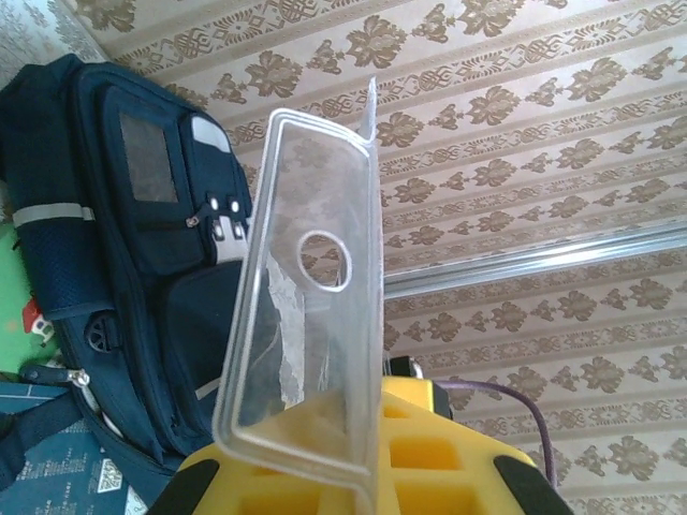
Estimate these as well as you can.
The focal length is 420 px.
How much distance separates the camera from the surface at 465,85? 55.9 centimetres
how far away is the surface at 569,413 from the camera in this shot 75.5 centimetres
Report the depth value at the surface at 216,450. 6.5 centimetres
